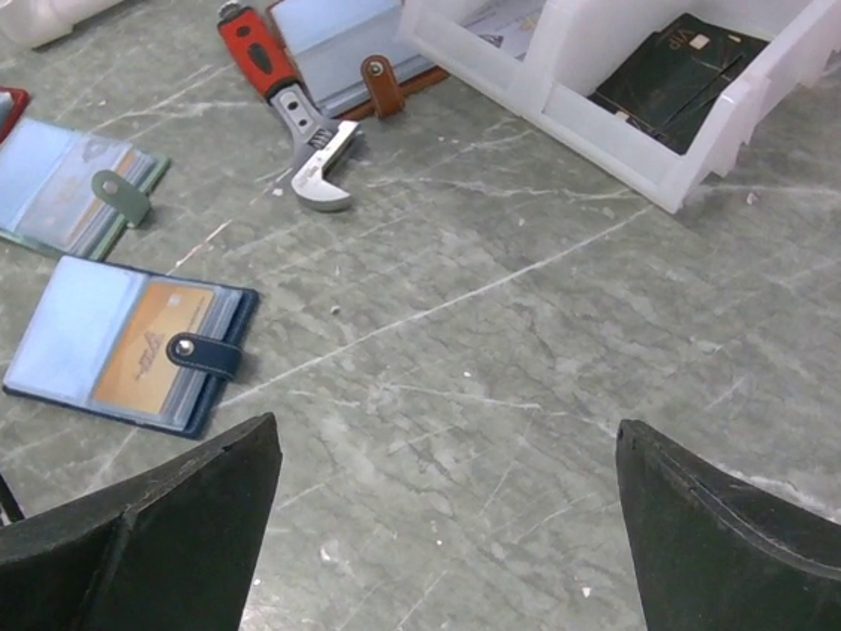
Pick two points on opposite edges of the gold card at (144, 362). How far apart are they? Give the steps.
Physical span ≈ 8.6 cm
Edge pixels: (124, 407), (181, 284)
Span in pixels = sqrt((181 - 124)^2 + (407 - 284)^2) = 136 px
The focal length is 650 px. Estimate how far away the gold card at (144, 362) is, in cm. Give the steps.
Depth = focal length * physical span / span in pixels = 650 * 8.6 / 136 = 41.1 cm
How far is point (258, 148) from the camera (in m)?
0.480
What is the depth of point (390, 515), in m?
0.353
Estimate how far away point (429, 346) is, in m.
0.389
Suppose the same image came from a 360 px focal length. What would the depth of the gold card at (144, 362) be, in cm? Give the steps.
Depth = focal length * physical span / span in pixels = 360 * 8.6 / 136 = 22.8 cm
